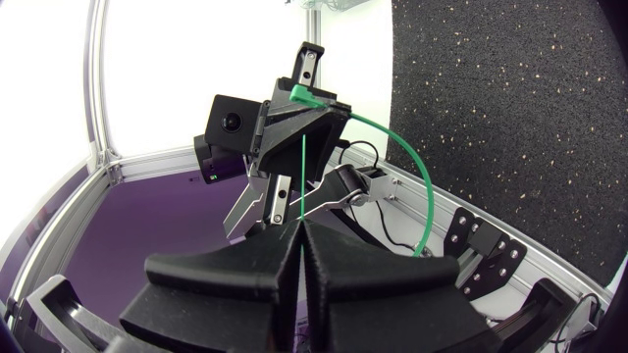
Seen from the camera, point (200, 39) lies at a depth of 56.5cm.
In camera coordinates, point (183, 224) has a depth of 182.1cm.
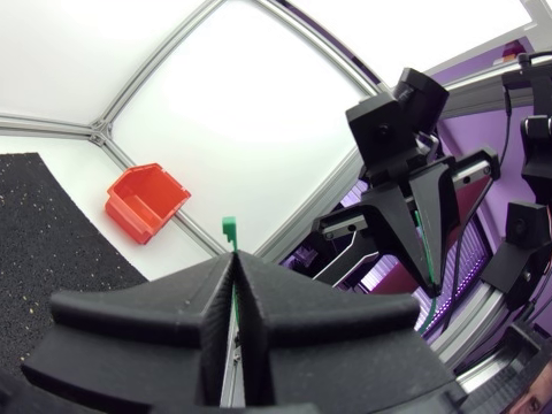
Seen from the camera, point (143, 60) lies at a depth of 68.7cm.
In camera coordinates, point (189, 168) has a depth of 80.6cm.
